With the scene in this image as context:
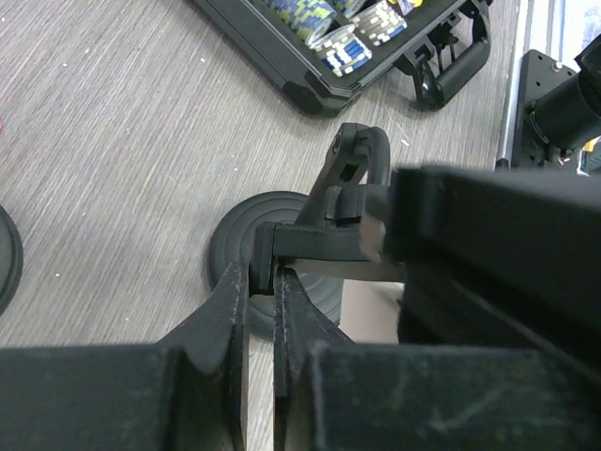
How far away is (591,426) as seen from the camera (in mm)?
32

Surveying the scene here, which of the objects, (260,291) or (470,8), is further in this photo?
(470,8)

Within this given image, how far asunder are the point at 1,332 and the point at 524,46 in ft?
1.919

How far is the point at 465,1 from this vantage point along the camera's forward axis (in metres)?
0.425

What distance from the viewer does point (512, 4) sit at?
54.4 cm

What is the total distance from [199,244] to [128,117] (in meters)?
0.113

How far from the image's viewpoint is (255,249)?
0.453 ft

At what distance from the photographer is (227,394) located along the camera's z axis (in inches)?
2.81

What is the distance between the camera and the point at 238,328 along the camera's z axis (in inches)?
3.63

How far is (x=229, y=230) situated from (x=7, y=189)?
15.2 cm

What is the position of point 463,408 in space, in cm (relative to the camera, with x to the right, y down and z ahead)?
(1.1, 1.3, 3.2)

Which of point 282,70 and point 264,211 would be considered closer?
point 264,211

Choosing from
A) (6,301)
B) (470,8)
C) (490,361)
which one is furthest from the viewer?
(470,8)

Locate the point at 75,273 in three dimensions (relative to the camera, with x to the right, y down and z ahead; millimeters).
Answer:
(-148, 32, 278)

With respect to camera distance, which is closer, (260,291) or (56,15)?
(260,291)

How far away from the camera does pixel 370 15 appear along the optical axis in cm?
36.3

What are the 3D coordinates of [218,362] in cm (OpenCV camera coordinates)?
(-1.3, 2.1, 6.8)

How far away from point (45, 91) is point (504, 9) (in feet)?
1.679

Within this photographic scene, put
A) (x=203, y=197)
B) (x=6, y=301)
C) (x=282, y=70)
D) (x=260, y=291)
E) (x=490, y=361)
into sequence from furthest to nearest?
1. (x=282, y=70)
2. (x=203, y=197)
3. (x=6, y=301)
4. (x=260, y=291)
5. (x=490, y=361)

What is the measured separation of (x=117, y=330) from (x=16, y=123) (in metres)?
0.164

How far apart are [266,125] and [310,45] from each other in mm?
72

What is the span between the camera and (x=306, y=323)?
0.093 meters

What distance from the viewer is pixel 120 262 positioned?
0.952 ft
